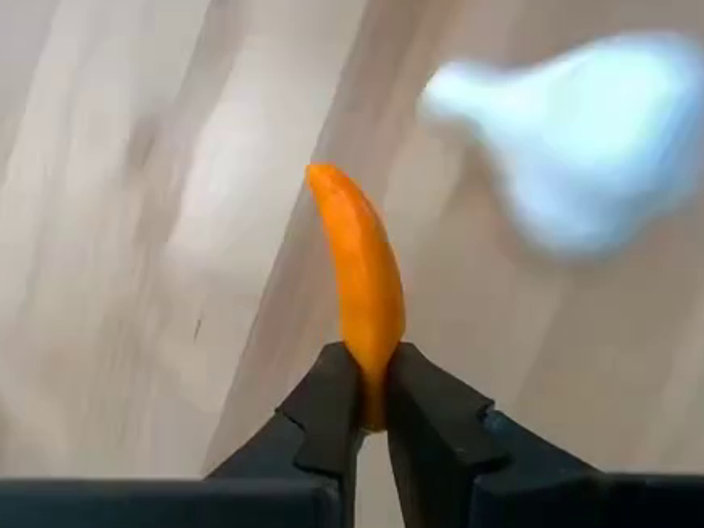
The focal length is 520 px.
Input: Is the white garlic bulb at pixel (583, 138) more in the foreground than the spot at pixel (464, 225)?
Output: Yes
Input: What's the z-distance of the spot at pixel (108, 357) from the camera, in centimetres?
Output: 17.2 cm
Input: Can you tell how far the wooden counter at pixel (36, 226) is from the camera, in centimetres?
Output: 16.6 cm
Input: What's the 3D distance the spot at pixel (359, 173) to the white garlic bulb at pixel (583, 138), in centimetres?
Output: 7.0 cm
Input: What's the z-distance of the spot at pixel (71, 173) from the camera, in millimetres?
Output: 166 mm
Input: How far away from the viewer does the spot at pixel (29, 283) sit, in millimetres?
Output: 168 mm
